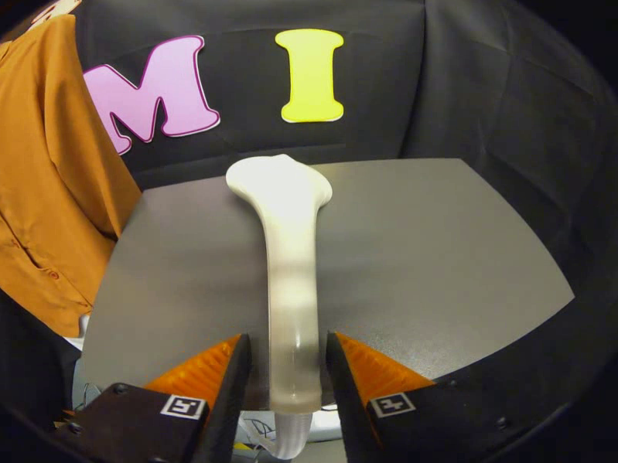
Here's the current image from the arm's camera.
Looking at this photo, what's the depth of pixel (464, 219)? 25.5 centimetres
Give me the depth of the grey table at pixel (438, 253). 22.1 centimetres
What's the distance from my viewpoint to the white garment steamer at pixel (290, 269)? 17.8 centimetres
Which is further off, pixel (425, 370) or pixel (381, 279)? pixel (381, 279)
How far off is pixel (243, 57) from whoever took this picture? 43.0 centimetres
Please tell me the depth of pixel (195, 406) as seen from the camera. 5.9 centimetres
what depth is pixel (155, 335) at 16.2 centimetres
